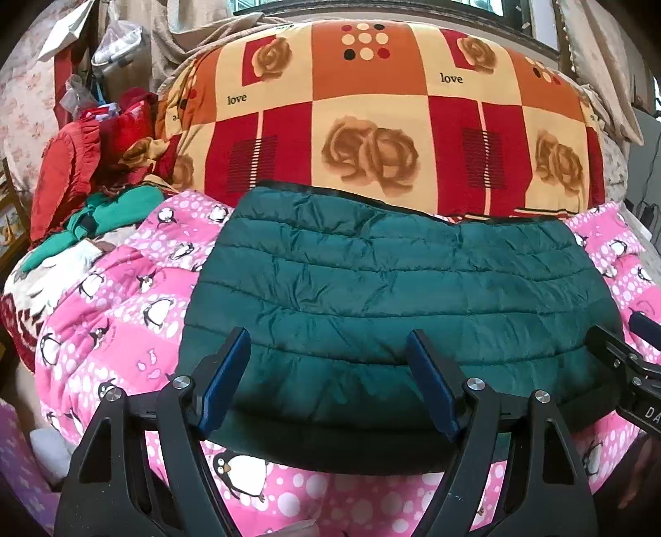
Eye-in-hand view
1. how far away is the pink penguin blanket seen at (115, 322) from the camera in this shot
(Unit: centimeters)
I'd say 26.6 centimeters.
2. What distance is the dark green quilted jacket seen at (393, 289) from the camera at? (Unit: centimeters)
Looks like 18.9 centimeters.
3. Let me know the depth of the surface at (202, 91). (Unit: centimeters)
About 50.0 centimeters from the camera.
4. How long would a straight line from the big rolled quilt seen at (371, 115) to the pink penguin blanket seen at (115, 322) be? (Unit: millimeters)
Around 599 millimeters, point to point.
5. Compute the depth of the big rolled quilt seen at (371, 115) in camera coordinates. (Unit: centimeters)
I'd say 46.2 centimeters.
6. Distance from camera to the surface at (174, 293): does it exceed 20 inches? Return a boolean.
False
